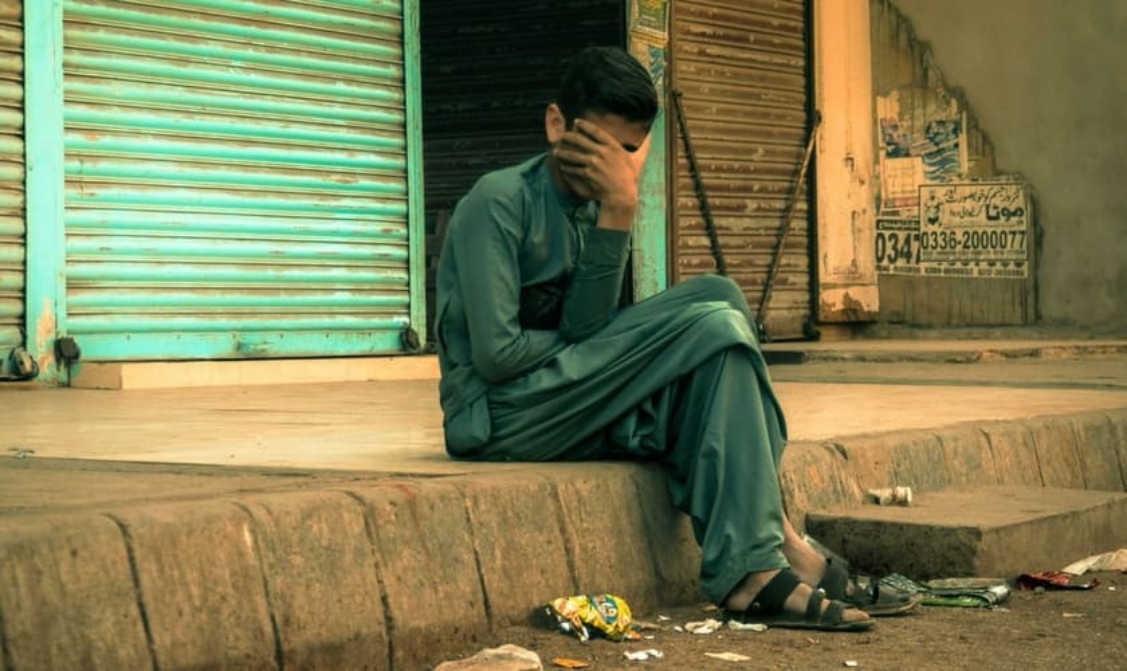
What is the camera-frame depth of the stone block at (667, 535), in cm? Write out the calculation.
Opposite edges: (655, 466), (683, 605)
Actual size across the line of sight ~ 34.3 cm
Apparent size = sqrt((683 - 655)**2 + (605 - 466)**2) = 142 px
Focal length ~ 1750 px
Depth = focal length * actual size / apparent size = 1750 * 34.3 / 142 = 422.7 cm
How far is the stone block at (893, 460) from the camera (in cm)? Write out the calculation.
Opposite edges: (849, 465), (944, 455)
Actual size across the line of sight ~ 28.6 cm
Apparent size = sqrt((944 - 849)**2 + (465 - 455)**2) = 96 px
Depth = focal length * actual size / apparent size = 1750 * 28.6 / 96 = 521.4 cm
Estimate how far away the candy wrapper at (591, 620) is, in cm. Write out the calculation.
Opposite edges: (546, 613), (632, 611)
Actual size across the line of sight ~ 18.3 cm
Apparent size = sqrt((632 - 546)**2 + (613 - 611)**2) = 86 px
Depth = focal length * actual size / apparent size = 1750 * 18.3 / 86 = 372.4 cm
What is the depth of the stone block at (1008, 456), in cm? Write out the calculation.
Opposite edges: (1004, 421), (1018, 484)
Actual size across the line of sight ~ 21.2 cm
Apparent size = sqrt((1018 - 1004)**2 + (484 - 421)**2) = 65 px
Depth = focal length * actual size / apparent size = 1750 * 21.2 / 65 = 570.8 cm
